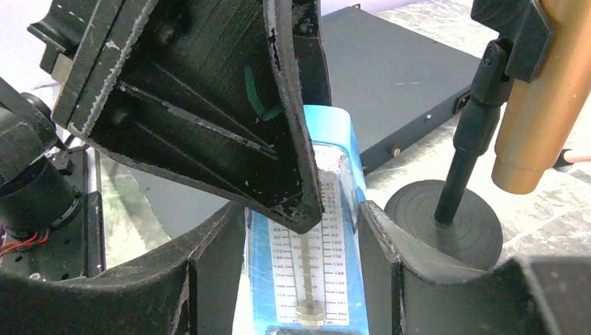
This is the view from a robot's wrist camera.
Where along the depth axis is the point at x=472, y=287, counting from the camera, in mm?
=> 41 mm
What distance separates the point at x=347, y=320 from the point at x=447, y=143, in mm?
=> 320 mm
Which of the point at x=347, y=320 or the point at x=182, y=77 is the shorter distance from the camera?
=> the point at x=182, y=77
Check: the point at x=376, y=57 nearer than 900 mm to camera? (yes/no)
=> yes
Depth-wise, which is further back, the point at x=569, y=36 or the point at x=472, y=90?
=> the point at x=472, y=90
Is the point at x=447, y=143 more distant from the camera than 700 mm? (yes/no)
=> no
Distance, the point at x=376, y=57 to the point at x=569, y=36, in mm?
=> 357 mm
